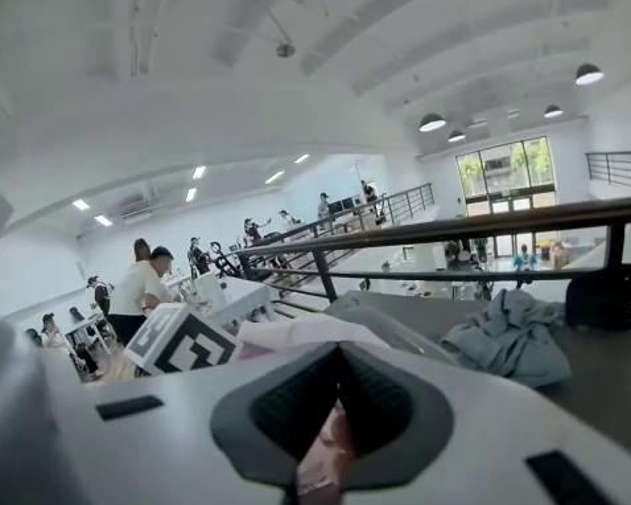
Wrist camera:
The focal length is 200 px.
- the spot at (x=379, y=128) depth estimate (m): 4.27
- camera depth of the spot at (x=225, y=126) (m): 2.21
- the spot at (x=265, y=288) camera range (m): 1.56
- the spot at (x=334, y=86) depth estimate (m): 3.28
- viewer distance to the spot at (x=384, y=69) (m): 2.87
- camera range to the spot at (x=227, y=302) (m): 1.45
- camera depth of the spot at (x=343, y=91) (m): 3.48
